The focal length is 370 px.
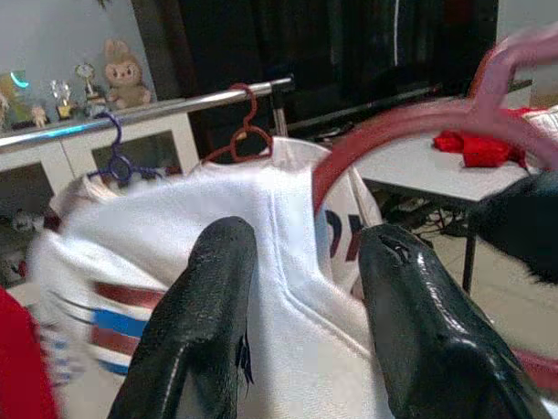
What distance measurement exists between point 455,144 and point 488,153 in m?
0.142

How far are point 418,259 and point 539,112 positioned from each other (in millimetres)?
861

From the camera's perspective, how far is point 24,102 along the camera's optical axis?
106.6cm

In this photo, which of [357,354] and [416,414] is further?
[357,354]

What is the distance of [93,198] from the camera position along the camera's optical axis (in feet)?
2.098

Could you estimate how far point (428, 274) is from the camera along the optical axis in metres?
0.071

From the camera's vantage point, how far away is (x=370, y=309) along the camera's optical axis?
82 mm

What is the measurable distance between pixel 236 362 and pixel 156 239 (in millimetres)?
75

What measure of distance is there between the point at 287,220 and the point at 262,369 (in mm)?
43

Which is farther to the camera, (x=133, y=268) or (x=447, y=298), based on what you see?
(x=133, y=268)

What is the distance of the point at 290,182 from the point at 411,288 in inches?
1.93

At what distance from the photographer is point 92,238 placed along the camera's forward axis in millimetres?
137

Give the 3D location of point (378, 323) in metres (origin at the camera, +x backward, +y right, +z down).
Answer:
(-0.078, 0.021, 0.024)

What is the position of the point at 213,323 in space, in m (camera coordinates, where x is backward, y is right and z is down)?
(-0.062, -0.011, 0.019)

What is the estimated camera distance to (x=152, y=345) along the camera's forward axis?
6.1cm

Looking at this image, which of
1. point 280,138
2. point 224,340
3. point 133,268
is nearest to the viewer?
point 224,340

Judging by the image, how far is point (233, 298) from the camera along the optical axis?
0.069m

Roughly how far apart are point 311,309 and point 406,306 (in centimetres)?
3.9

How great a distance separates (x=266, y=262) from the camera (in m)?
0.112

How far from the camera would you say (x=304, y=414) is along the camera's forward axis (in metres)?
0.098

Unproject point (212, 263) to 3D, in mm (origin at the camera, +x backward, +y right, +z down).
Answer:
(-75, -14, 11)

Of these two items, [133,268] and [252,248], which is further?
[133,268]

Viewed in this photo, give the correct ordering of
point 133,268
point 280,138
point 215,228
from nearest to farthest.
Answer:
point 215,228 < point 133,268 < point 280,138
